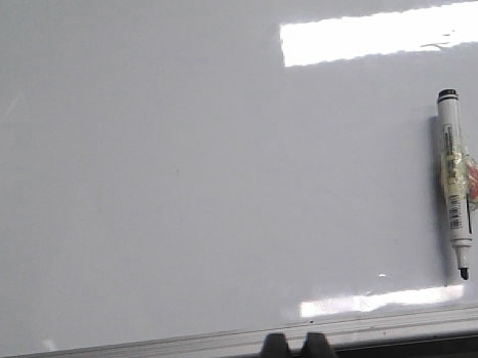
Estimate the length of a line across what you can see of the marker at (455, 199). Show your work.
Physical span ≈ 13.4 cm
Edge pixels: (450, 89), (460, 276)
Span in the image = sqrt((460 - 450)^2 + (276 - 89)^2) = 187 px
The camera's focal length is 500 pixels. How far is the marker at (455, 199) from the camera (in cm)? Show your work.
Distance from the camera = focal length * physical span / span in the image = 500 * 13.4 / 187 = 35.8 cm
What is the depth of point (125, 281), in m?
0.344
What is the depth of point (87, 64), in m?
0.380
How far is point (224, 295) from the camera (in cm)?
34.5
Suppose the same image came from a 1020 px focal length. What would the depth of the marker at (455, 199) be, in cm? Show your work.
Distance from the camera = focal length * physical span / span in the image = 1020 * 13.4 / 187 = 73.1 cm
